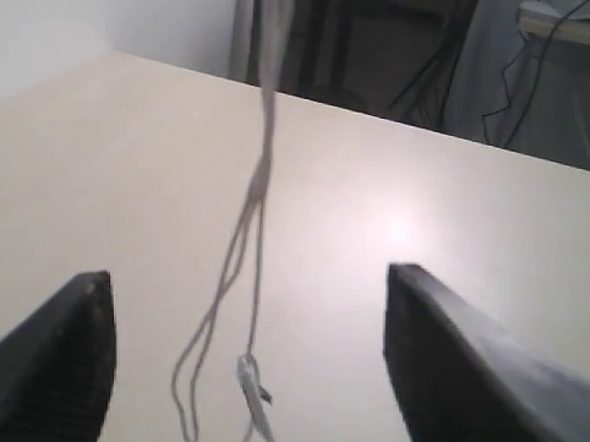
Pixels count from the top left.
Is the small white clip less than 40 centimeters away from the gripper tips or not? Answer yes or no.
Yes
